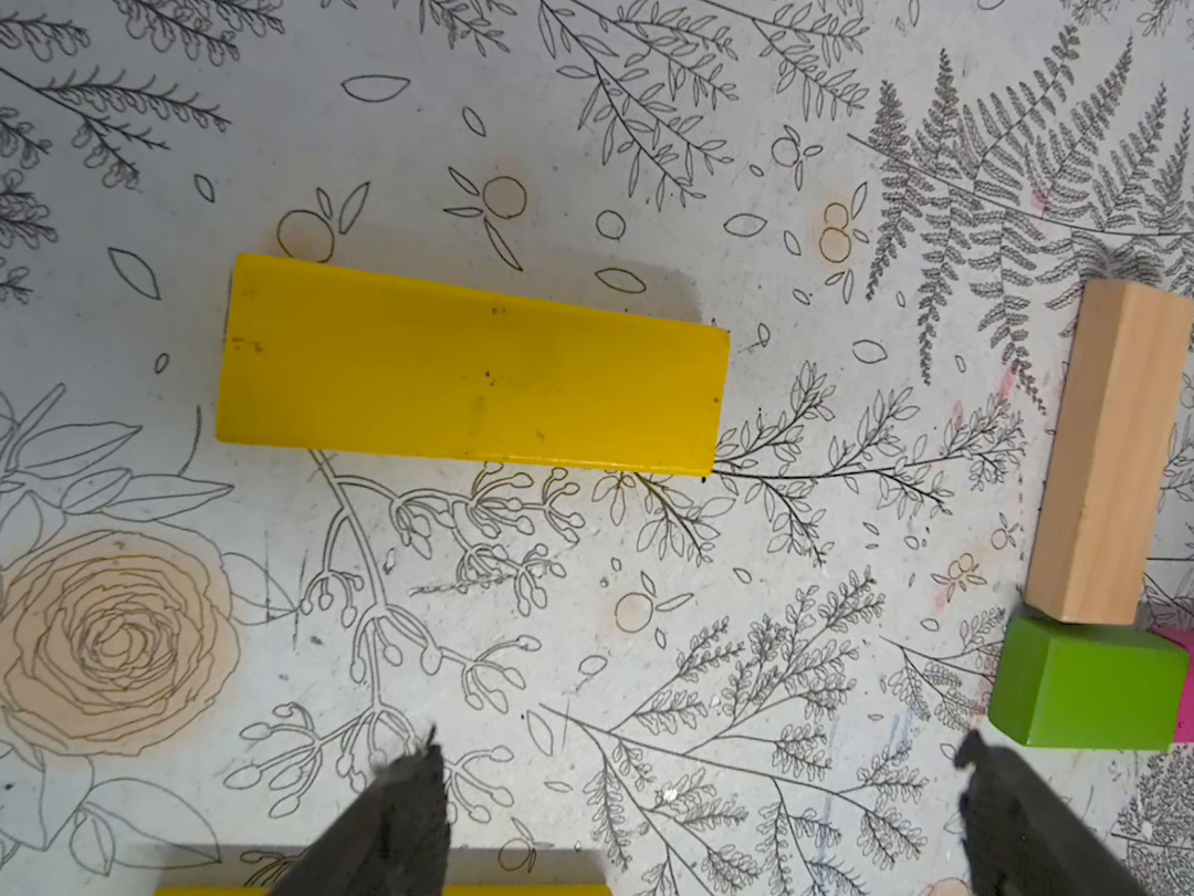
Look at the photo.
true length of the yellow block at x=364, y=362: 3.5 inches
